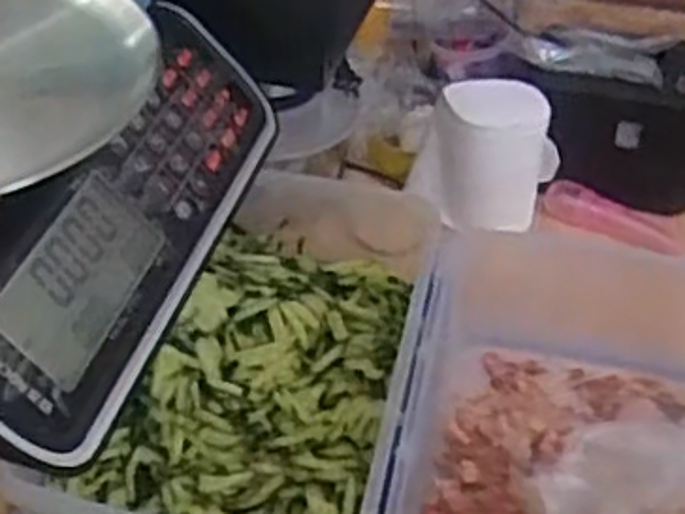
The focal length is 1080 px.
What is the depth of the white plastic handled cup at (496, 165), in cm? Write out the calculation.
Opposite edges: (497, 78), (497, 231)
True size ≈ 14.0 cm
Size in pixels = 231 - 78 = 153 px
Depth = focal length · true size / size in pixels = 1080 · 14.0 / 153 = 98.8 cm
